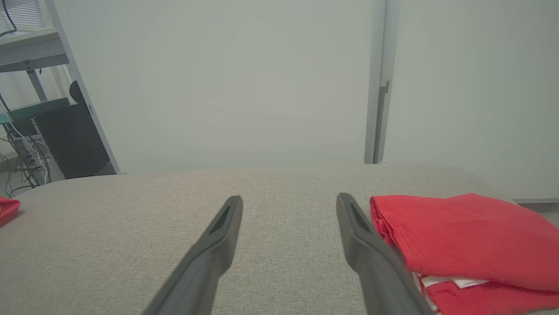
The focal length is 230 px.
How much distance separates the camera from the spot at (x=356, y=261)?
0.079 meters
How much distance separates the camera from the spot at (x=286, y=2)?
0.679 meters
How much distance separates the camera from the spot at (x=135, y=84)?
0.822 meters
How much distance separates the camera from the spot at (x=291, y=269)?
0.248 meters
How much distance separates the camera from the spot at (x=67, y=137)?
1.491 meters
